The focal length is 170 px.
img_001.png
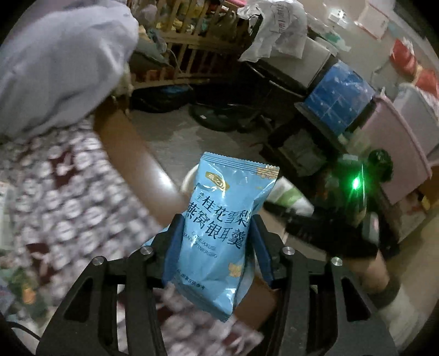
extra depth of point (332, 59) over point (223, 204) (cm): 53.4
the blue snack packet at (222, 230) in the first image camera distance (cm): 10.8
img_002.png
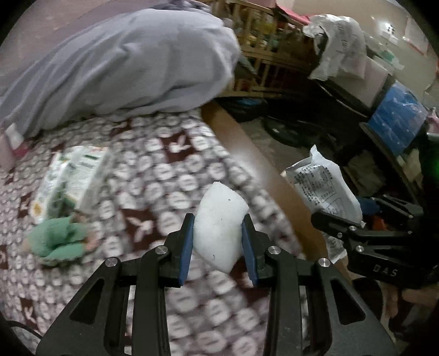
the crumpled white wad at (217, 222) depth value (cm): 10.8
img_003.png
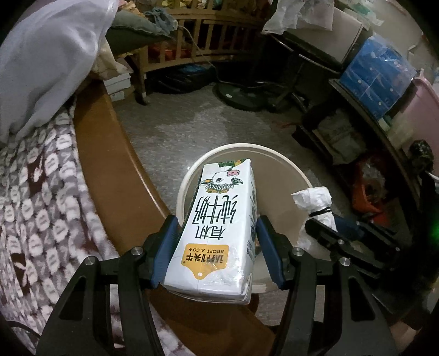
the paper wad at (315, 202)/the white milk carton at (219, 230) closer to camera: white milk carton
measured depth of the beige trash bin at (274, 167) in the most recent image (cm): 33.9
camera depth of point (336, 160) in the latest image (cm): 71.0
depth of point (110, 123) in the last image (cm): 19.0
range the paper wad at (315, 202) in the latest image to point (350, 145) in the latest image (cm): 75.8
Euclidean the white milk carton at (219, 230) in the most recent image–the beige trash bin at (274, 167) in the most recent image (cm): 27.4
